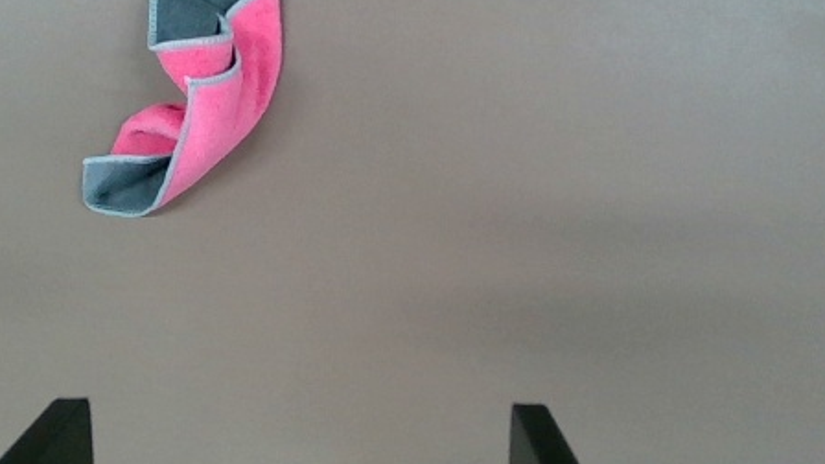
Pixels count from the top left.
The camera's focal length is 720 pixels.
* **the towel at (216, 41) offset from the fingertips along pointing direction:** 13.1 inches
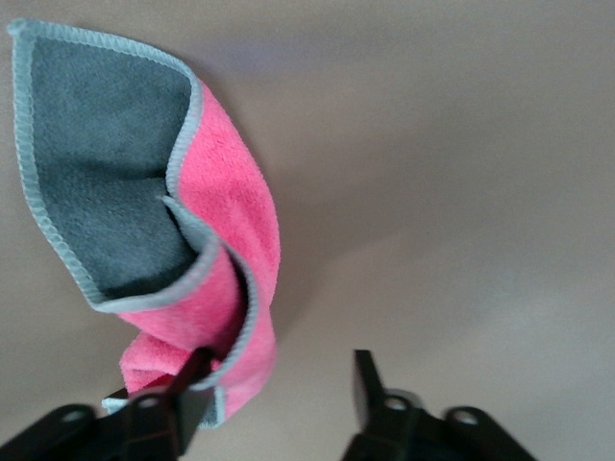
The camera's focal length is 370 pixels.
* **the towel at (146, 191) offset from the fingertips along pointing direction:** 0.6 inches
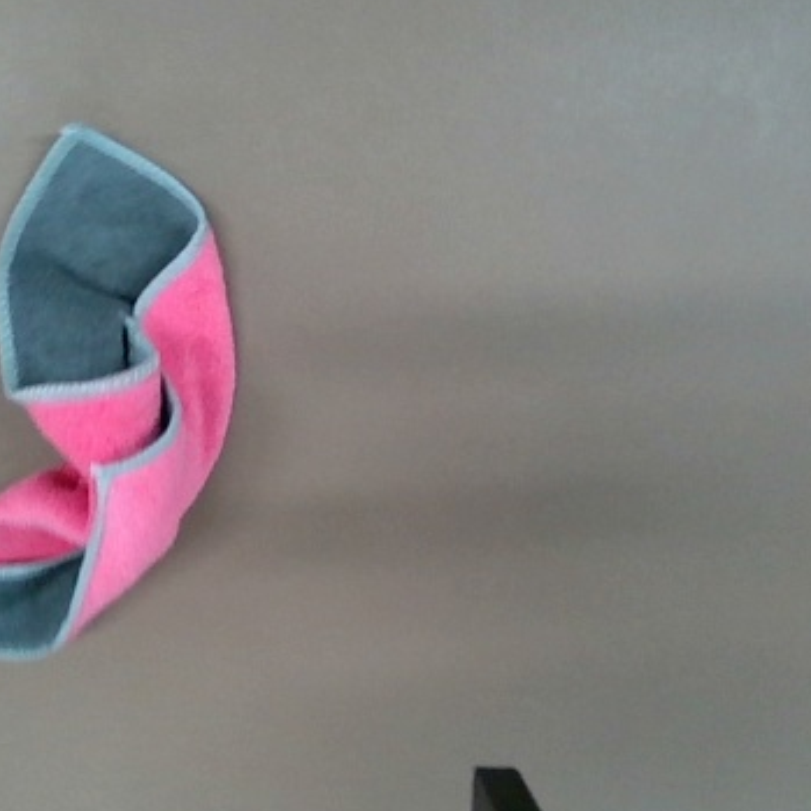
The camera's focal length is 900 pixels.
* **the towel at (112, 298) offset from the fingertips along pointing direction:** 8.5 inches
